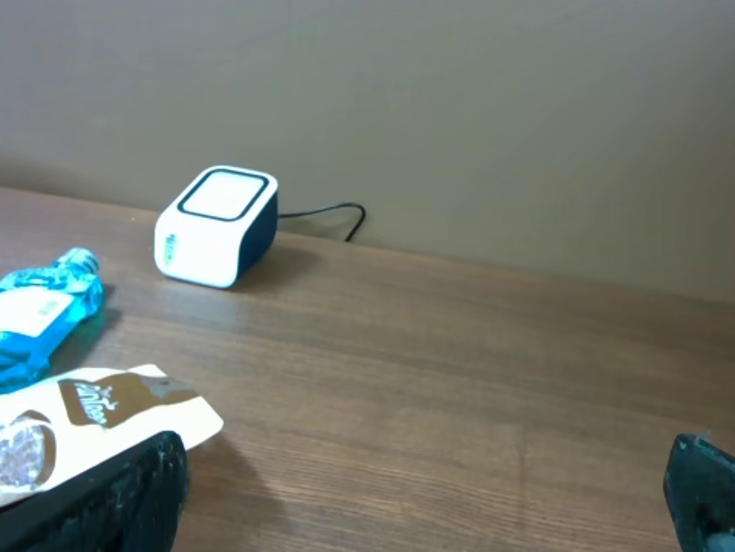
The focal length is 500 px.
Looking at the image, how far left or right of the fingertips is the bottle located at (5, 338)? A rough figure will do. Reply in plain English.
Laterally, the bottle located at (5, 338) lies away from the gripper tips by 0.28 meters to the left.
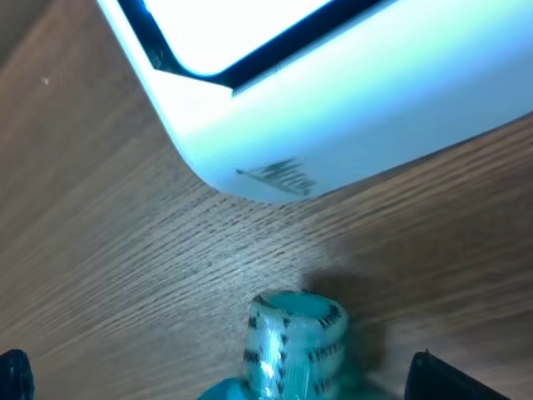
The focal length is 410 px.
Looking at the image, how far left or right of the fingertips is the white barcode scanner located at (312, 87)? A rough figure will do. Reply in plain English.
Laterally, the white barcode scanner located at (312, 87) lies away from the gripper tips by 0.02 meters to the right.
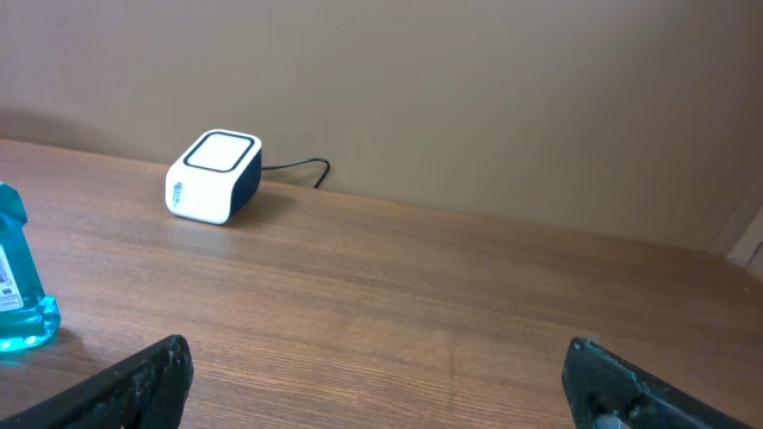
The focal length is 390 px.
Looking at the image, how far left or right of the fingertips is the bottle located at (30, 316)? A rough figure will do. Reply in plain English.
Laterally, the bottle located at (30, 316) lies away from the gripper tips by 0.26 meters to the left.
